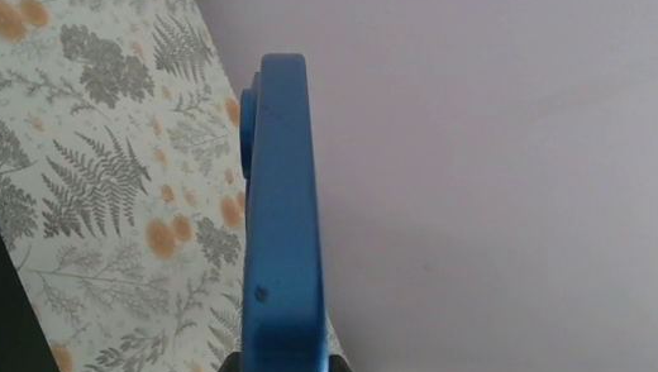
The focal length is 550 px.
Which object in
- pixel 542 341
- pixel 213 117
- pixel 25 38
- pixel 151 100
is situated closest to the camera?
pixel 25 38

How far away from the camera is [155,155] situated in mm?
567

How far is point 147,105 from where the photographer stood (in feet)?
1.916

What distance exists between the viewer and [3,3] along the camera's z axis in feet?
1.446

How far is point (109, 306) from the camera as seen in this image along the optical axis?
1.431 ft

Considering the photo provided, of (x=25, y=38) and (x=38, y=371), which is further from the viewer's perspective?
(x=25, y=38)

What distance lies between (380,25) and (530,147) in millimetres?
264

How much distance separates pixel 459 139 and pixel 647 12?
266 millimetres

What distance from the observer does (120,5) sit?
1.980ft

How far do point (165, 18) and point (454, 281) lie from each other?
1.797 feet

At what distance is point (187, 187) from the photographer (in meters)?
0.602

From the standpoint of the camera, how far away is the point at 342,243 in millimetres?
854

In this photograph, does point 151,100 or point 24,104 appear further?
point 151,100

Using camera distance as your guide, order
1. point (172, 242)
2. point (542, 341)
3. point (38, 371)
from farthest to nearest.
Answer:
1. point (542, 341)
2. point (172, 242)
3. point (38, 371)

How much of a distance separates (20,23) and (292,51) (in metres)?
0.427

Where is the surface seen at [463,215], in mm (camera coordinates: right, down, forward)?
(190, 42, 802)

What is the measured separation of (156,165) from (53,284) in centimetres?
19.4

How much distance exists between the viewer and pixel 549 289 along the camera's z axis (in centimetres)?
79.2

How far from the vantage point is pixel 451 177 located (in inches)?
31.35

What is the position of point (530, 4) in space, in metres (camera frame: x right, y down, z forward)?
(0.258, -0.234, 0.729)

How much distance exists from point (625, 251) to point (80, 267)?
0.676m

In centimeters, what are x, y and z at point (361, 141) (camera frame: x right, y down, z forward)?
(4.6, -6.6, 81.7)
